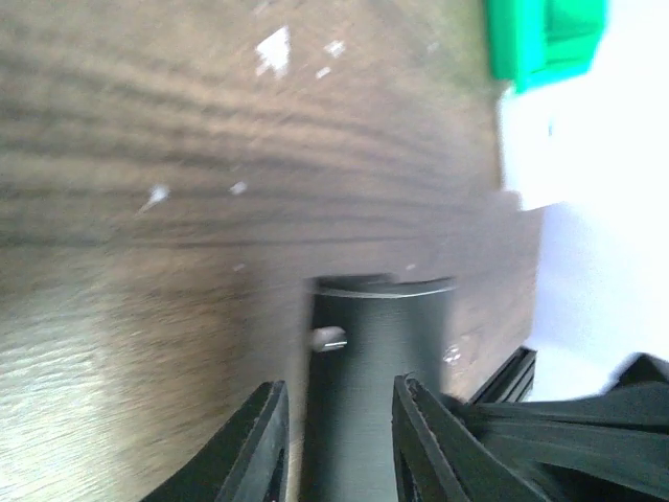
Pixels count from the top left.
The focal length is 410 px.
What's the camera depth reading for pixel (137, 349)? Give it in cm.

About 12.9 cm

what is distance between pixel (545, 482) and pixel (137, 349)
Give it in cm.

About 14.4 cm

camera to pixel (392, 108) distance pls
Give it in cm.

About 24.4 cm

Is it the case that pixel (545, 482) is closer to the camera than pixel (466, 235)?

Yep

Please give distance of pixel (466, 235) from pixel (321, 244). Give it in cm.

About 21.3 cm

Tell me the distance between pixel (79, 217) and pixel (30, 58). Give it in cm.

About 4.0 cm

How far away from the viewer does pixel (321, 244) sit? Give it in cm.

About 20.0 cm

